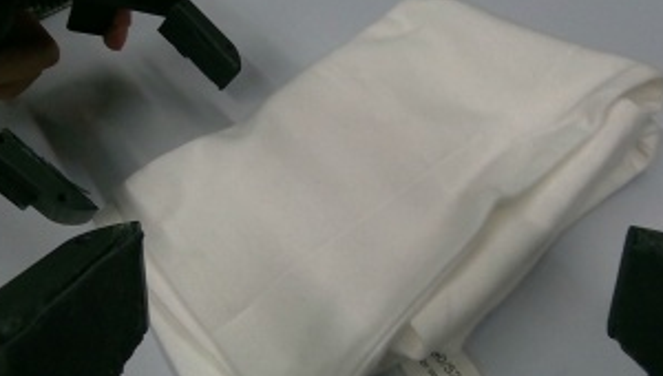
- Checking: how far is the small label at (440,370) from my camera right now? Round it.
- The small label at (440,370) sits about 16 centimeters away.
- Check if the towel at (381,202) is closer to camera than the spot at (535,16). (yes/no)
- yes
- Taking depth into account, what's the distance between the towel at (381,202) and the small label at (440,370)? Round it.
- It comes to 6 centimeters.
